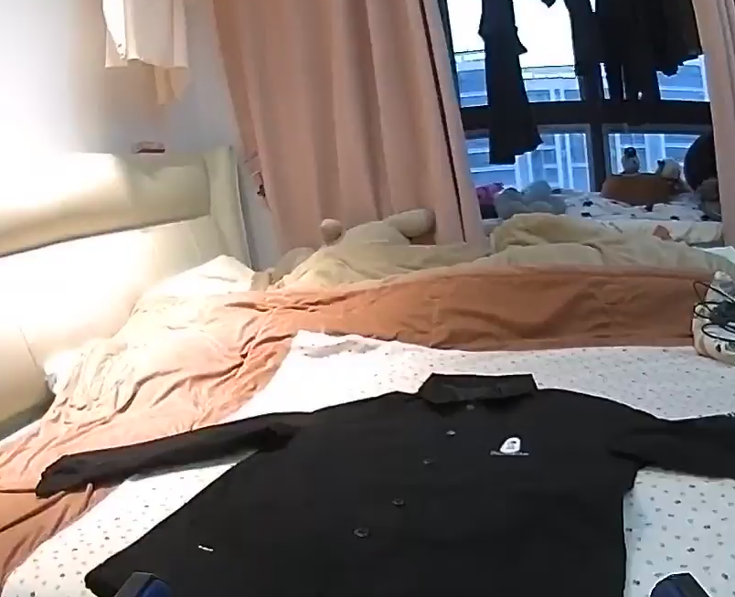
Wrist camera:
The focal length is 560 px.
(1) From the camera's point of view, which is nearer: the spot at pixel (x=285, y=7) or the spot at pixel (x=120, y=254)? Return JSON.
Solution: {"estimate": "spot at pixel (x=120, y=254)"}
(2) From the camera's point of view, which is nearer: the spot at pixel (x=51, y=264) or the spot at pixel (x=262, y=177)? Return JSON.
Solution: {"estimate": "spot at pixel (x=51, y=264)"}
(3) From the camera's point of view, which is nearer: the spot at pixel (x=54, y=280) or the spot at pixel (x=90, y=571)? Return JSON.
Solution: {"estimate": "spot at pixel (x=90, y=571)"}
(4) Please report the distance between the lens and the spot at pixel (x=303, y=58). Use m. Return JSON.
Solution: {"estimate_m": 1.97}
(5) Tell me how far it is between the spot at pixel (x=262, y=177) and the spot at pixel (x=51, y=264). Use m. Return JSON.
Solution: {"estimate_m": 1.01}
